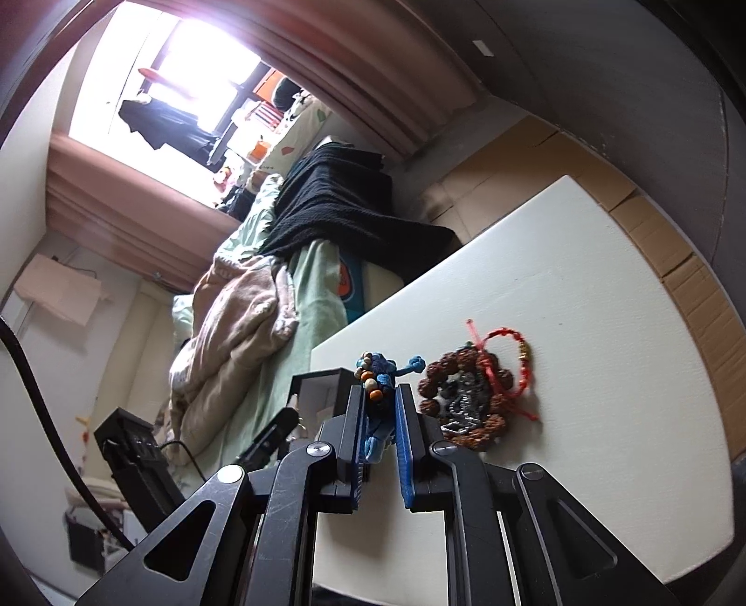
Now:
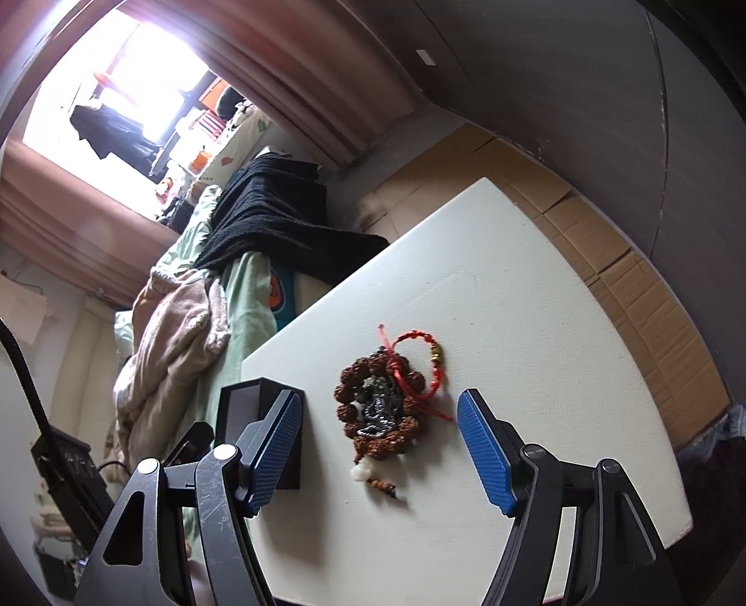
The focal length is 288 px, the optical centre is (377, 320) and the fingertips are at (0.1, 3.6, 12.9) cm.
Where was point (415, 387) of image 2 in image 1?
[504, 385]
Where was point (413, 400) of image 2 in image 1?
[502, 398]
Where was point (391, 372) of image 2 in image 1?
[482, 369]
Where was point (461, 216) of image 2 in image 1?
[544, 215]
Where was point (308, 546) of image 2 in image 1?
[370, 539]
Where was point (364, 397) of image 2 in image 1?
[448, 392]
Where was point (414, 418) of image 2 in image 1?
[501, 416]
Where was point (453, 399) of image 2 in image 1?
[539, 398]
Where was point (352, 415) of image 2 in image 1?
[435, 410]
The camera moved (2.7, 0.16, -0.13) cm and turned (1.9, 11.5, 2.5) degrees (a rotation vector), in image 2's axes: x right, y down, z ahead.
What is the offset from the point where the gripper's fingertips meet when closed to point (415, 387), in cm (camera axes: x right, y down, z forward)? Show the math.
Same point in image 1: (504, 385)
Lens distortion: too large to triangulate
Depth by eye ≈ 20.8 cm
Right of the camera = (x - centre x) * depth / focal length = (415 - 377) * 20.8 / 288 = 2.7 cm
Down from the camera = (y - centre y) * depth / focal length = (387 - 320) * 20.8 / 288 = 4.8 cm
Offset = (right, down, depth) - fingertips = (2.7, 4.8, 20.8) - (0.1, 3.6, 12.9) = (2.6, 1.2, 7.9) cm
If I closed now, would that point be between the fingertips? no
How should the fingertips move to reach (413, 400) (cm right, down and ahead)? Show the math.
Same point in image 1: (502, 398)
Lens distortion: too large to triangulate
Depth by eye ≈ 20.0 cm
Right of the camera ≈ 2.6 cm
Down from the camera ≈ 5.7 cm
Offset = (right, down, depth) - fingertips = (2.6, 5.7, 20.0) - (0.1, 3.6, 12.9) = (2.5, 2.1, 7.1) cm
If I closed now, would that point be between the fingertips? no
